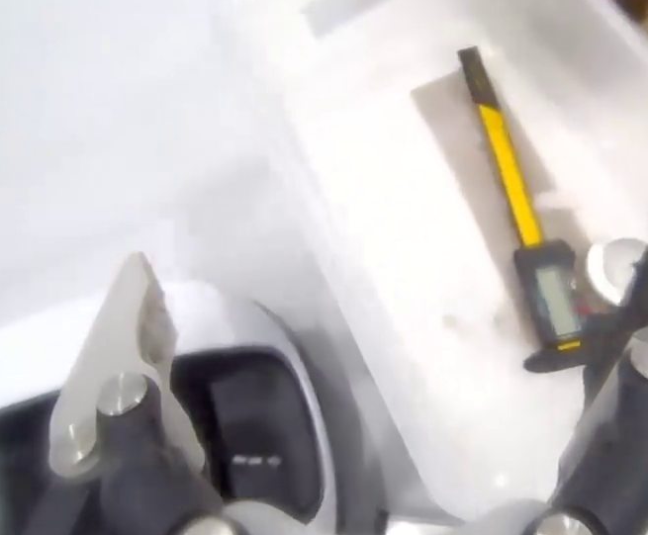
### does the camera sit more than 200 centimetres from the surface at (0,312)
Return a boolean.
false

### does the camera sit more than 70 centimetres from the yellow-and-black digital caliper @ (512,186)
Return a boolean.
false

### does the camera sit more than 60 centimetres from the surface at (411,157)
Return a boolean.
false

